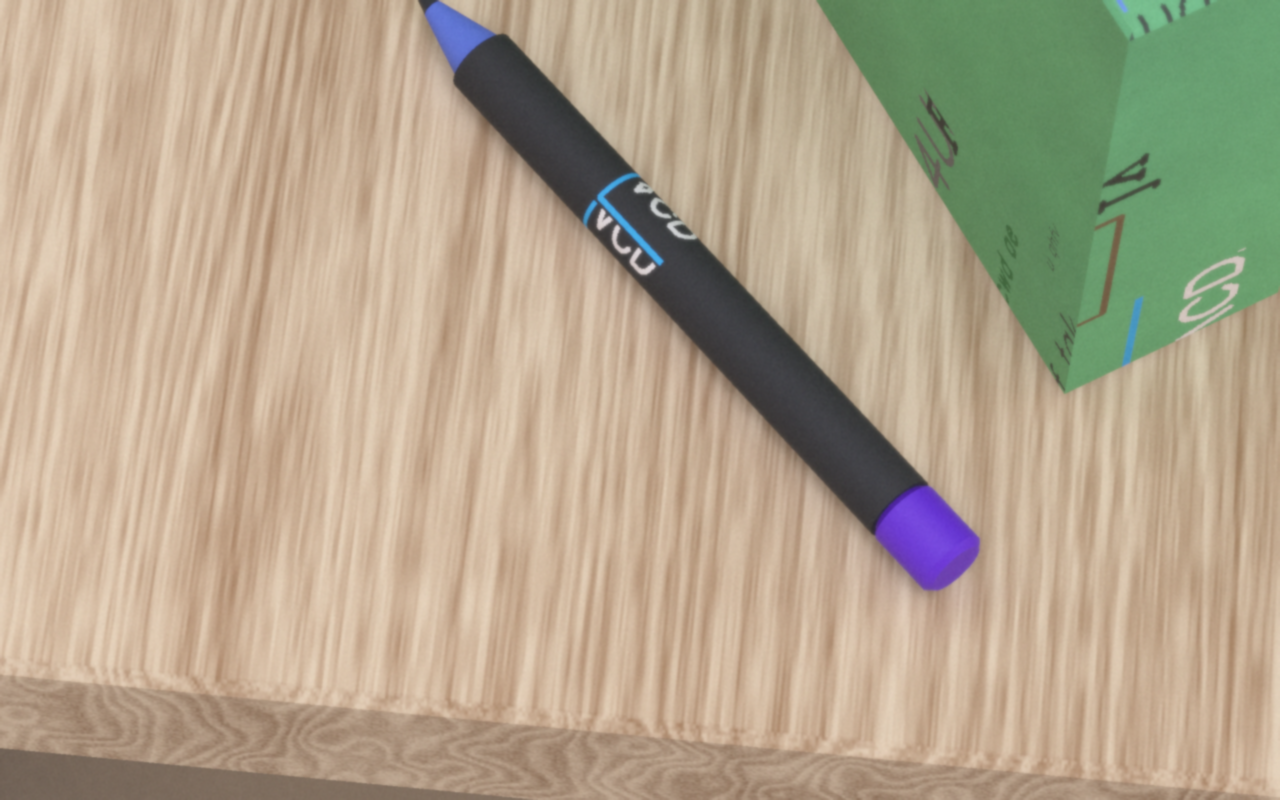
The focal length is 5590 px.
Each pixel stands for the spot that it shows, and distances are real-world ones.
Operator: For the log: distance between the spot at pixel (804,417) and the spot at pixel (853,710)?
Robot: 4 cm.
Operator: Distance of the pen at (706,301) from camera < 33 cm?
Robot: No.
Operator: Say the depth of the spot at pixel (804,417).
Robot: 77 cm.
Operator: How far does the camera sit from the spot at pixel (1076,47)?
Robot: 71 cm.
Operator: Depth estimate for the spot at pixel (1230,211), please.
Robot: 76 cm.
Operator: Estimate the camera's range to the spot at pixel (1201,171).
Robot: 74 cm.
